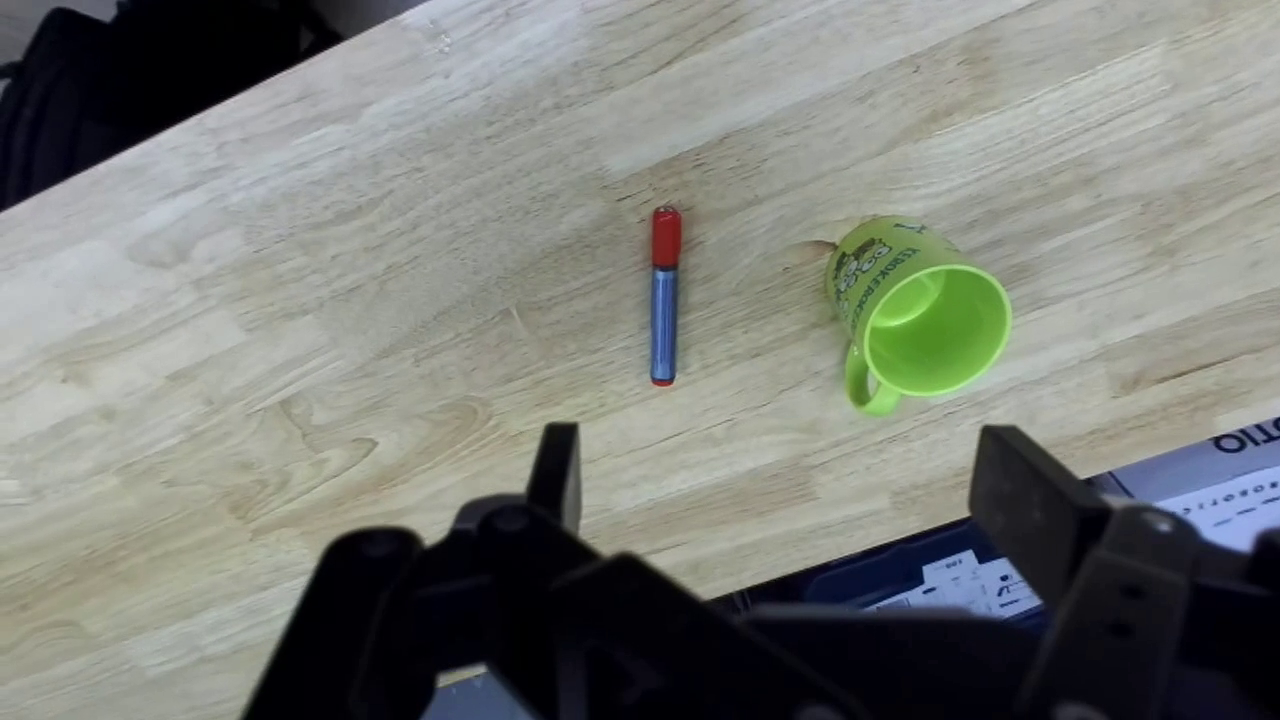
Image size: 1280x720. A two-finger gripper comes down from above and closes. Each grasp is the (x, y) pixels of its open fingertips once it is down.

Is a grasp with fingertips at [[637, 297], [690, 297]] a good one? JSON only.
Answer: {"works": true}

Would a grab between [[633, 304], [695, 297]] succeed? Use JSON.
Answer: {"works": true}

